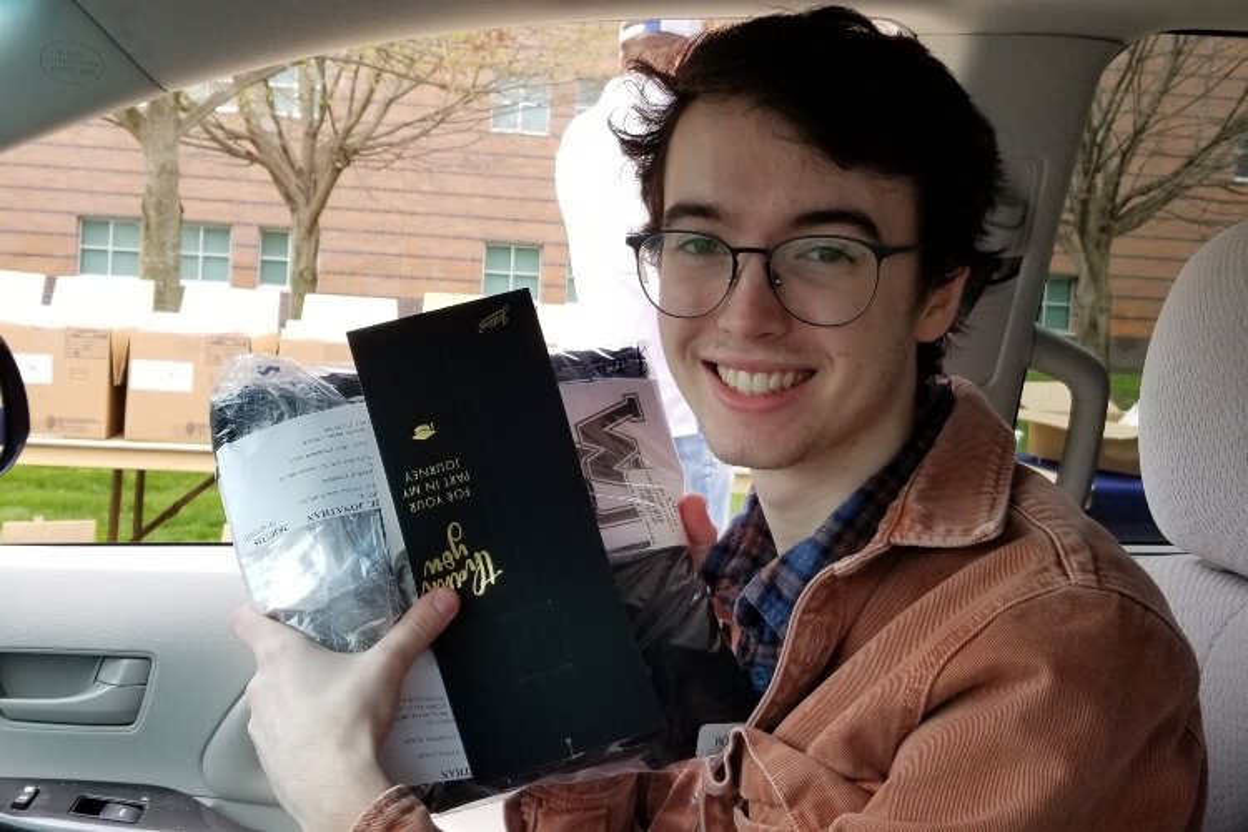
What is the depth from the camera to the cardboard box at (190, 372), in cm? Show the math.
Edges: (202, 284), (202, 445)
Physical span parallel to the image plane ~ 29.1 cm
Apparent span = 445 - 284 = 161 px
Focal length ~ 1490 px
Distance from the camera = focal length * physical span / apparent span = 1490 * 29.1 / 161 = 269.3 cm
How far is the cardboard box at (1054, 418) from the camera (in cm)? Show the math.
Edges: (1017, 416), (1138, 437)
Physical span parallel to the image plane ~ 20.7 cm
Apparent span = sqrt((1138 - 1017)**2 + (437 - 416)**2) = 123 px
Distance from the camera = focal length * physical span / apparent span = 1490 * 20.7 / 123 = 250.8 cm
